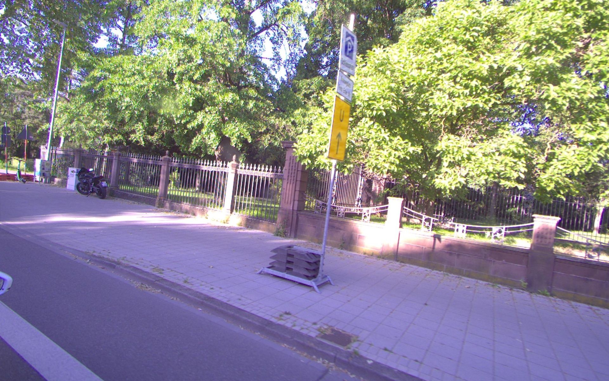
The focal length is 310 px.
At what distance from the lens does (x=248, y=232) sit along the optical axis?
9292mm

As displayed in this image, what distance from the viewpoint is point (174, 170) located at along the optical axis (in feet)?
40.0

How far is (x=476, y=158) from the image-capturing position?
624cm

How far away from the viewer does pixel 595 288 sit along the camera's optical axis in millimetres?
5738

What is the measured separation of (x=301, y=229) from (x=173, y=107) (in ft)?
22.6

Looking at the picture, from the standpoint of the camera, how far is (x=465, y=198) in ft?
38.5

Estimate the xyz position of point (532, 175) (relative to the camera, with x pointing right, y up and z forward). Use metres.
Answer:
(5.75, 0.57, 7.93)

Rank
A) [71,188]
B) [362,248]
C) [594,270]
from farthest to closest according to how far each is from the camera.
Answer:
[71,188] > [362,248] > [594,270]

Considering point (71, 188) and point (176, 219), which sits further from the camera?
point (71, 188)

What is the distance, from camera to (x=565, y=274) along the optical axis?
5.97m

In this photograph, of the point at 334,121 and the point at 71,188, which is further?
the point at 71,188

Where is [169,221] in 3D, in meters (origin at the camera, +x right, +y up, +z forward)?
(-4.30, -0.68, 9.84)

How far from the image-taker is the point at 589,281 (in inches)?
228

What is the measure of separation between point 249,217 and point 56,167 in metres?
14.6

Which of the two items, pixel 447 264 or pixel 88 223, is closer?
pixel 447 264

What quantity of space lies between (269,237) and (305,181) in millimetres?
1878

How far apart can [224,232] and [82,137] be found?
18197 mm

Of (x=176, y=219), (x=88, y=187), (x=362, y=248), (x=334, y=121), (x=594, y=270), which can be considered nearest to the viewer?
(x=334, y=121)

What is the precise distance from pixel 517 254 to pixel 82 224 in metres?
10.4

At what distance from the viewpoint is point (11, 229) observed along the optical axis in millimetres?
7120

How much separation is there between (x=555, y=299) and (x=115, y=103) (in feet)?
54.1

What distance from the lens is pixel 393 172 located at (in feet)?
23.0

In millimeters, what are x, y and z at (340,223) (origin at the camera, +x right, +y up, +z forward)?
(920, -620, 8392)
